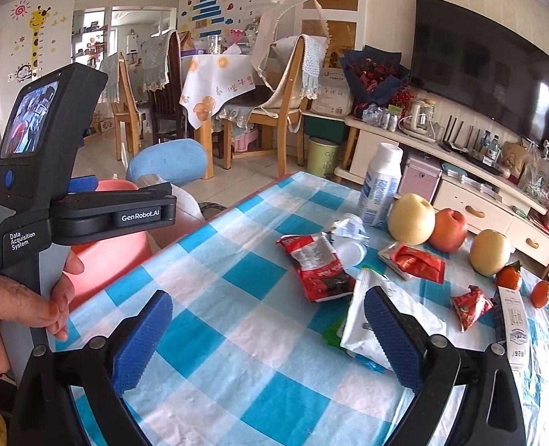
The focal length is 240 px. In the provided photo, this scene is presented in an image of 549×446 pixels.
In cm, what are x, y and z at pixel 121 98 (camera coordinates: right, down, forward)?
(-107.2, -89.0, 127.4)

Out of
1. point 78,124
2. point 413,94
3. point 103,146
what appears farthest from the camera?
point 103,146

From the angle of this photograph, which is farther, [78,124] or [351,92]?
[351,92]

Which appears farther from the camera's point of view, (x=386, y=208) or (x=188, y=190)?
(x=188, y=190)

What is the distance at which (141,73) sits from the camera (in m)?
1.293

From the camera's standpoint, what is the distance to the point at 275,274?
0.281 m

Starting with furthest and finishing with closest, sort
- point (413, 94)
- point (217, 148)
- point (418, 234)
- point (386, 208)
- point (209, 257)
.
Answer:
1. point (217, 148)
2. point (413, 94)
3. point (386, 208)
4. point (418, 234)
5. point (209, 257)

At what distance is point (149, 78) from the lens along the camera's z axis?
1.126 m

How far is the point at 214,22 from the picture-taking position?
1.647m

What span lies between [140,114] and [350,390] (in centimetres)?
186.8

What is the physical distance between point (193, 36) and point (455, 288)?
110.20 inches

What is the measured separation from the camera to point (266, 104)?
124.9 cm

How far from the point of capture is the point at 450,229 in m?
0.310

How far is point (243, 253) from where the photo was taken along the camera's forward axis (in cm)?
30.4

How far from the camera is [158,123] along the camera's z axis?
1.488 metres

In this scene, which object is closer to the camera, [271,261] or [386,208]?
[271,261]

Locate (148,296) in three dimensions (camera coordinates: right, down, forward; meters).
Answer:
(-0.138, 0.081, 0.229)

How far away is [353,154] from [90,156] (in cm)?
243.7

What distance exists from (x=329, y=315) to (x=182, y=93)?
1.256 m

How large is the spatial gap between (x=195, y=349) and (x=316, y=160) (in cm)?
151.1

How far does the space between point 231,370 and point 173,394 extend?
0.188 ft

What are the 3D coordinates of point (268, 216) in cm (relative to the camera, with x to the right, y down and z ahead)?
(-0.9, -1.0, 37.6)

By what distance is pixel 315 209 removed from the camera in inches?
16.10
